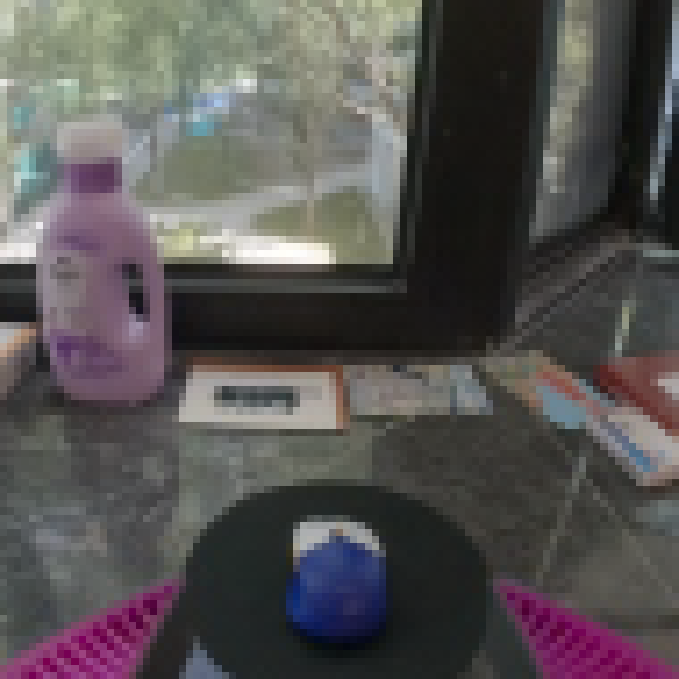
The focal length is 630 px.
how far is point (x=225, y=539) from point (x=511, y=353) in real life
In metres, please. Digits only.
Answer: 0.448
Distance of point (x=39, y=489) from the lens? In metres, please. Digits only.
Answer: 0.472
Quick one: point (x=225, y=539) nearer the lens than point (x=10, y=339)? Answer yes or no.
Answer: Yes.
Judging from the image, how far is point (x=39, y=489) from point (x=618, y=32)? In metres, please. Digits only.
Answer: 1.151
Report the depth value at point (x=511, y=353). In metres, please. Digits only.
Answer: 0.754
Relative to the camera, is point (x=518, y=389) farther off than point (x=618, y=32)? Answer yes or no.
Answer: No.
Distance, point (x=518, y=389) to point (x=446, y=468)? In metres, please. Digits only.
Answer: 0.178
